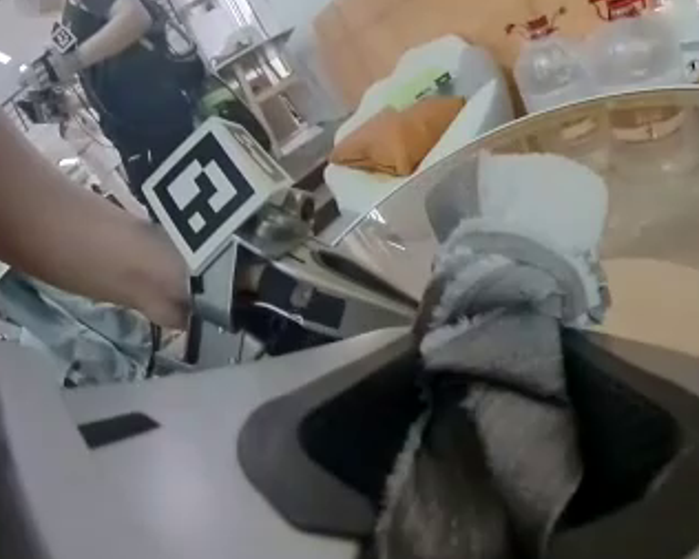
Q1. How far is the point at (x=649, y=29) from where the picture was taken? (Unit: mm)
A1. The depth is 425 millimetres.

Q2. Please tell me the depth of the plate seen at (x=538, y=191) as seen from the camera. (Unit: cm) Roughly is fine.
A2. 10 centimetres from the camera.

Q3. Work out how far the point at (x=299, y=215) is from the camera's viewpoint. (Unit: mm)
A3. 268 millimetres or so.

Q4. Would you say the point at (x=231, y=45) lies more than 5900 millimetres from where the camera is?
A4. No.

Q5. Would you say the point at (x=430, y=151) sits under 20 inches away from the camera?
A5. No.

